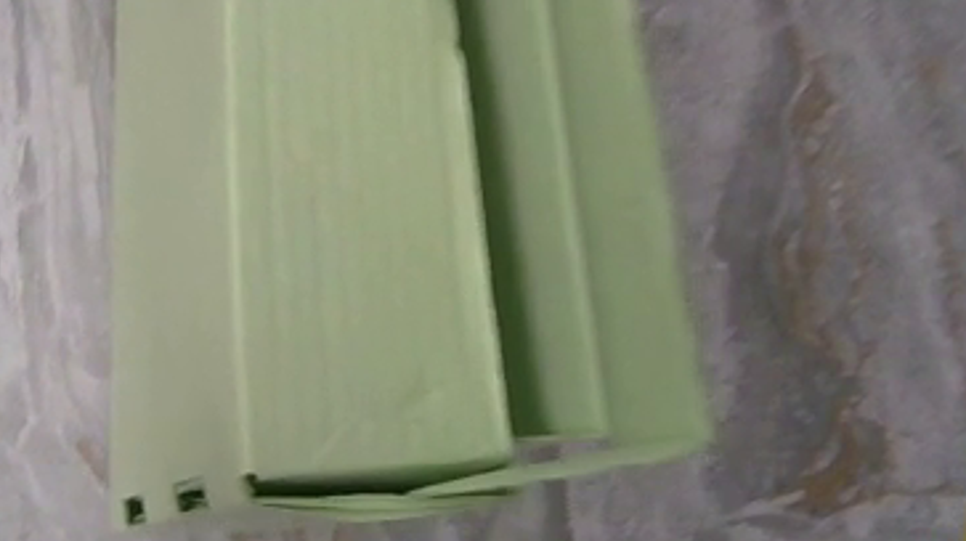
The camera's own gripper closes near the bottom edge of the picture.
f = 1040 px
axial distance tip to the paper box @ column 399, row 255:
6cm.
